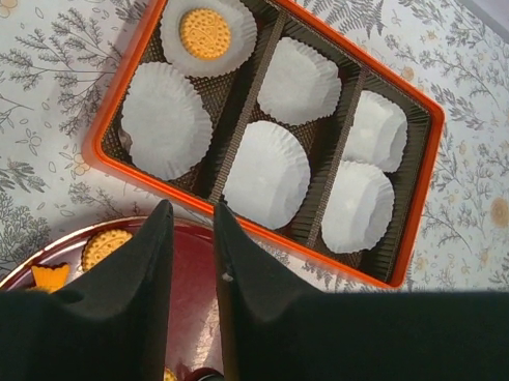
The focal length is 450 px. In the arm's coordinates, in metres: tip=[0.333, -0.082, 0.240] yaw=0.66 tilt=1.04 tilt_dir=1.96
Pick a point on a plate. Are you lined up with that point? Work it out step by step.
Plate: pixel (194, 355)
Going straight down, the gripper lands at: (77, 203)
Error right in the picture ≈ 0.102 m
Error up in the picture ≈ -0.133 m
Picture right, in the arm's axes = (cos(yaw), sin(yaw)) = (cos(0.66), sin(0.66)) = (0.790, 0.613)
Picture up, in the arm's axes = (-sin(yaw), cos(yaw)) = (-0.613, 0.790)
Move = error right × picture right + error up × picture up = 0.102 × (0.790, 0.613) + (-0.133) × (-0.613, 0.790) = (0.162, -0.043) m
New position = tip + move = (0.333, -0.082) + (0.162, -0.043) = (0.495, -0.125) m
Distance to move = √(0.162² + (-0.043)²) = 0.168 m
Lined up (within 0.02 m)? 0.168 ≥ 0.02, so no
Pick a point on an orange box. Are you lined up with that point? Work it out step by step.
Orange box: pixel (377, 265)
Going straight down, the gripper lands at: (77, 203)
Error right in the picture ≈ 0.291 m
Error up in the picture ≈ -0.062 m
Picture right, in the arm's axes = (cos(yaw), sin(yaw)) = (cos(0.66), sin(0.66)) = (0.790, 0.613)
Picture up, in the arm's axes = (-sin(yaw), cos(yaw)) = (-0.613, 0.790)
Move = error right × picture right + error up × picture up = 0.291 × (0.790, 0.613) + (-0.062) × (-0.613, 0.790) = (0.268, 0.129) m
New position = tip + move = (0.333, -0.082) + (0.268, 0.129) = (0.601, 0.047) m
Distance to move = √(0.268² + 0.129²) = 0.297 m
Lined up (within 0.02 m)? 0.297 ≥ 0.02, so no
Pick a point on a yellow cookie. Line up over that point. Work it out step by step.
Yellow cookie: pixel (206, 35)
Going straight down, the gripper lands at: (77, 203)
Error right in the picture ≈ 0.106 m
Error up in the picture ≈ 0.152 m
Picture right, in the arm's axes = (cos(yaw), sin(yaw)) = (cos(0.66), sin(0.66)) = (0.790, 0.613)
Picture up, in the arm's axes = (-sin(yaw), cos(yaw)) = (-0.613, 0.790)
Move = error right × picture right + error up × picture up = 0.106 × (0.790, 0.613) + 0.152 × (-0.613, 0.790) = (-0.009, 0.185) m
New position = tip + move = (0.333, -0.082) + (-0.009, 0.185) = (0.324, 0.103) m
Distance to move = √((-0.009)² + 0.185²) = 0.185 m
Lined up already (within 0.02 m)? 0.185 ≥ 0.02, so no
